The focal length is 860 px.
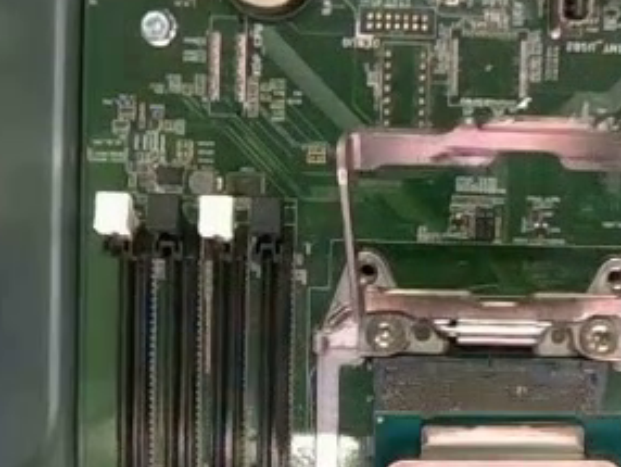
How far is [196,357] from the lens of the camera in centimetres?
19.7

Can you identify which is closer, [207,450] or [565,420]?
[565,420]

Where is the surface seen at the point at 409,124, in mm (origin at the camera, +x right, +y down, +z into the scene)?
(22, -24, 191)

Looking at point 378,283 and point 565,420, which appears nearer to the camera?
point 565,420

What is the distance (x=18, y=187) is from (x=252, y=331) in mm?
56

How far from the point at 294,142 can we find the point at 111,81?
0.139 feet

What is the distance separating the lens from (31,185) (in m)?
0.184

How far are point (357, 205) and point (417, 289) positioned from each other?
2.4cm

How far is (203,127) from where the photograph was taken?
19.7 centimetres

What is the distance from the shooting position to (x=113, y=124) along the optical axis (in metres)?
0.199

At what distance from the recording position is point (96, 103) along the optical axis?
0.199m

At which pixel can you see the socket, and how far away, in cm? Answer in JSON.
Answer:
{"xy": [498, 400], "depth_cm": 15.8}

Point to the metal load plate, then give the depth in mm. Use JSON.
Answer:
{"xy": [530, 179], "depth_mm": 189}

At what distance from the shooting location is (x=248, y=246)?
19.0 centimetres

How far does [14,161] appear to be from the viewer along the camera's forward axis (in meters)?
0.177

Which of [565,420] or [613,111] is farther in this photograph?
[613,111]

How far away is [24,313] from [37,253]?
0.043 ft

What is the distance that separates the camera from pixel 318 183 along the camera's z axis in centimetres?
19.5

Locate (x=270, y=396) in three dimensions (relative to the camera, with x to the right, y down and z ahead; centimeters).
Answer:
(-0.8, 3.6, 19.7)
